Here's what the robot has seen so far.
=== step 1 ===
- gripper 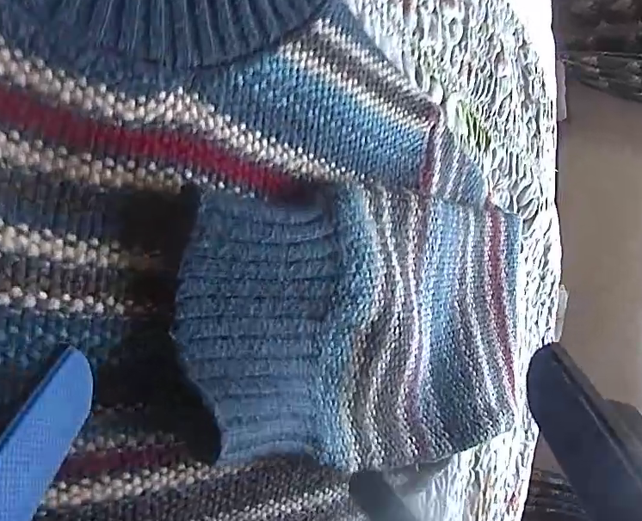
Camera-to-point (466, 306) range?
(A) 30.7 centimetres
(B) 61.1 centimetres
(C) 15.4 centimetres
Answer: (A)
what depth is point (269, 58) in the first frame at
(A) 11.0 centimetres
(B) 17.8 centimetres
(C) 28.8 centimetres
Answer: (B)
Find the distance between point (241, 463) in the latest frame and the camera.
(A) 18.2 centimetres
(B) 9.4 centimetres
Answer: (A)
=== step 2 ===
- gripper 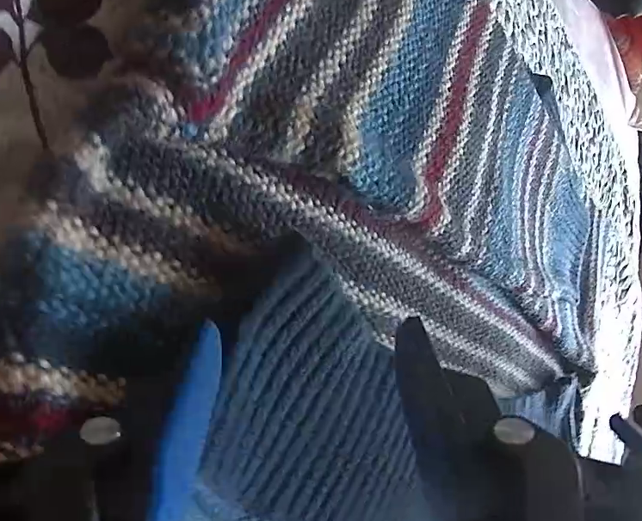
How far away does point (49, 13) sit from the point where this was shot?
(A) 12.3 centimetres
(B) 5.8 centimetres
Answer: (A)
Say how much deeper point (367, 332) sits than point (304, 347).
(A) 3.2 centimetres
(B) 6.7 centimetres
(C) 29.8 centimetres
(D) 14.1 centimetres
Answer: (A)
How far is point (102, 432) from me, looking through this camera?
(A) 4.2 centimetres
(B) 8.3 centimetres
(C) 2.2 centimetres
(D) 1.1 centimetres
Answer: (B)
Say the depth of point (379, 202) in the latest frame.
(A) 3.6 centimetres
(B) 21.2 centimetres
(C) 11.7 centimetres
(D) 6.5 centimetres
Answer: (B)
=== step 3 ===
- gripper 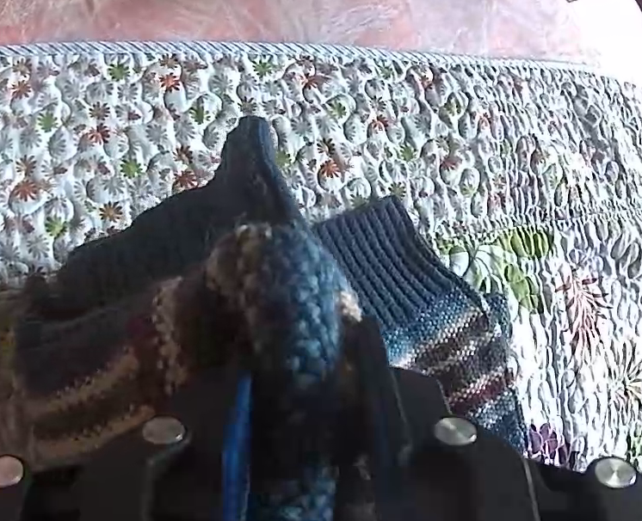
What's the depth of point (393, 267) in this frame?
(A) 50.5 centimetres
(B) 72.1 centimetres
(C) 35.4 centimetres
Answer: (C)
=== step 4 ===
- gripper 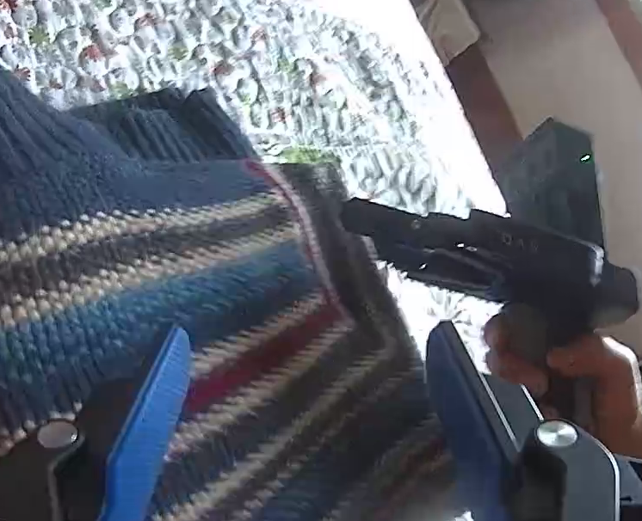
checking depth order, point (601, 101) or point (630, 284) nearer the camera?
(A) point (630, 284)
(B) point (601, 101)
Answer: (A)
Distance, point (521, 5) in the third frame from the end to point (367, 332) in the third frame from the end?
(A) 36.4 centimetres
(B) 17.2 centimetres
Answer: (A)
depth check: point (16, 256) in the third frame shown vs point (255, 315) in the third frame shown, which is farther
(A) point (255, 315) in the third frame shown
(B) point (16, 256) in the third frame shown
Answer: (B)
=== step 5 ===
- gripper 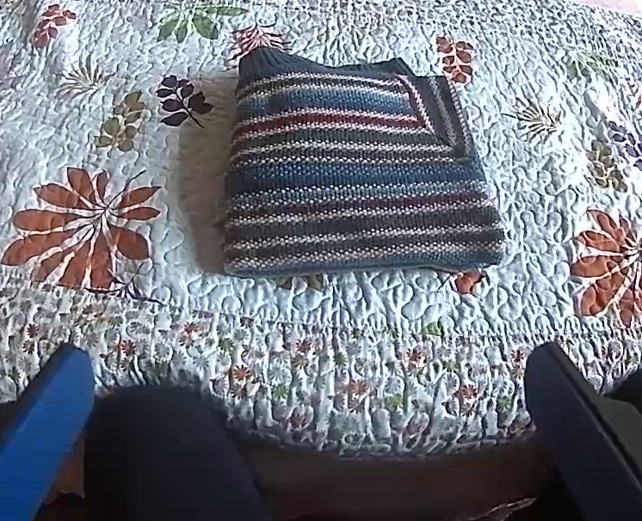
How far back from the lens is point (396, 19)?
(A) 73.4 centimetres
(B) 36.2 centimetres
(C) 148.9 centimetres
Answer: (A)
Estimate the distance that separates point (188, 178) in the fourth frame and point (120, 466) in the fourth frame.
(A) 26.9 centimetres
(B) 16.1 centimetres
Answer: (B)
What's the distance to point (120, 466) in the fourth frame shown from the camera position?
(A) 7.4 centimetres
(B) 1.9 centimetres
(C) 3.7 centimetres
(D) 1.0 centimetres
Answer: (A)
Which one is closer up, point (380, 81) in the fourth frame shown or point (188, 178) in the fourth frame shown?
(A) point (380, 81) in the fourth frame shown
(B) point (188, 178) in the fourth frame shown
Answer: (B)
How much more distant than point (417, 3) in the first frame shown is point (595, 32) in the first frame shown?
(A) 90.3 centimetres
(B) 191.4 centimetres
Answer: (B)
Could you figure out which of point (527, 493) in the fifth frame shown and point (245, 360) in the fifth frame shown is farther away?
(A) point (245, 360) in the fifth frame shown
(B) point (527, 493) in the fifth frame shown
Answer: (B)
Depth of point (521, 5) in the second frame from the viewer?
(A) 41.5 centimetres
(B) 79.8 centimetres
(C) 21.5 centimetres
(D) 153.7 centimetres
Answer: (A)
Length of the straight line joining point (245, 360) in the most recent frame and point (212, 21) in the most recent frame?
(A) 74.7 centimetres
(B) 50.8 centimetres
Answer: (B)
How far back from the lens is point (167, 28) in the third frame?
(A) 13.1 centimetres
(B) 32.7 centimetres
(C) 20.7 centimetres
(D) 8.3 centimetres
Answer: (B)
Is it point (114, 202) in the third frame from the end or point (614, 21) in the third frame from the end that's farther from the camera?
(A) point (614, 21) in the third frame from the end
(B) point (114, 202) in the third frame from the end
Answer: (A)
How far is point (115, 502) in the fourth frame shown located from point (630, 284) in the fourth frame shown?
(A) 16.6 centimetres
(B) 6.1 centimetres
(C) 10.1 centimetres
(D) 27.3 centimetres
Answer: (D)
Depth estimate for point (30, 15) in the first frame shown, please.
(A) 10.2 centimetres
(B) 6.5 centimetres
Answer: (A)
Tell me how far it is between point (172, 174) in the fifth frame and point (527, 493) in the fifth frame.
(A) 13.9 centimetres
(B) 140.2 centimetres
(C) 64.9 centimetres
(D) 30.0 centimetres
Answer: (C)
